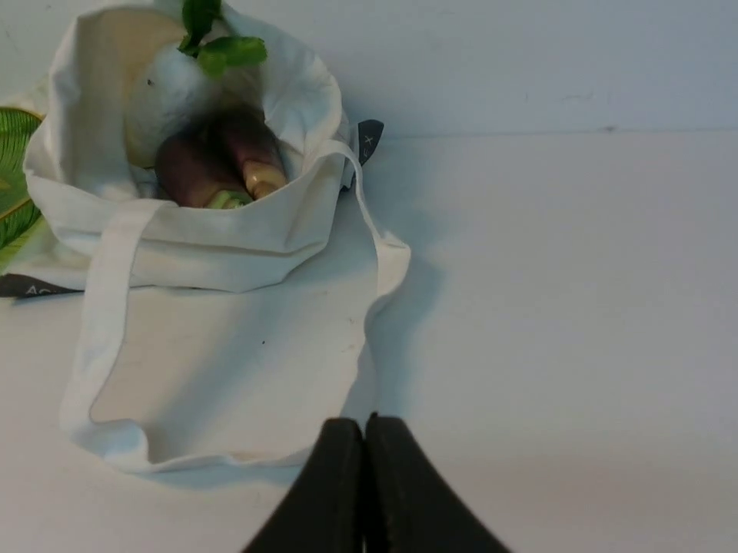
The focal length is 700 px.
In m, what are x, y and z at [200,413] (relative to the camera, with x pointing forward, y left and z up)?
(0.336, 0.082, -0.067)

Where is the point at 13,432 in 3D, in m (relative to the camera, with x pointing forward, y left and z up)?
(0.329, 0.171, -0.075)

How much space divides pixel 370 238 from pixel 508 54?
0.614ft

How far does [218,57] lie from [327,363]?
206 mm

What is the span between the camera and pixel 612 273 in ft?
1.353

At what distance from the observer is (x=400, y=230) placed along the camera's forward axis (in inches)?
18.27

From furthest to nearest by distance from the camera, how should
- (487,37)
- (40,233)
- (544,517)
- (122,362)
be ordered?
(487,37)
(40,233)
(122,362)
(544,517)

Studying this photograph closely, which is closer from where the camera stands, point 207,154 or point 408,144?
point 207,154

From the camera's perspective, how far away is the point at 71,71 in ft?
1.375

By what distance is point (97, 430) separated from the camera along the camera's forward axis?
292mm

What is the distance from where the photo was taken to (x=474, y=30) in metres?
0.514

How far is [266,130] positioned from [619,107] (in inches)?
10.80

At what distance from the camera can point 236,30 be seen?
446mm

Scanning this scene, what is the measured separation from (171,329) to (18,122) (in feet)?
0.863

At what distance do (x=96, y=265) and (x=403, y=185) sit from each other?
0.257 m

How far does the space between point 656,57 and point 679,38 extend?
19mm

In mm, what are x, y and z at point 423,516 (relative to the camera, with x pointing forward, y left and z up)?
(83, -6, -29)

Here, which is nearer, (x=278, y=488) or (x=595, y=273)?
(x=278, y=488)

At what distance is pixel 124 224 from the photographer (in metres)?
0.325

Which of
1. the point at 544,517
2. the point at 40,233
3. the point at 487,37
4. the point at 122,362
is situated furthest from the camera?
the point at 487,37

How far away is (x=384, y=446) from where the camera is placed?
0.102 meters

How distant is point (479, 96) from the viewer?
1.801 feet

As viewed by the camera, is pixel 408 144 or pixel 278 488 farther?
pixel 408 144
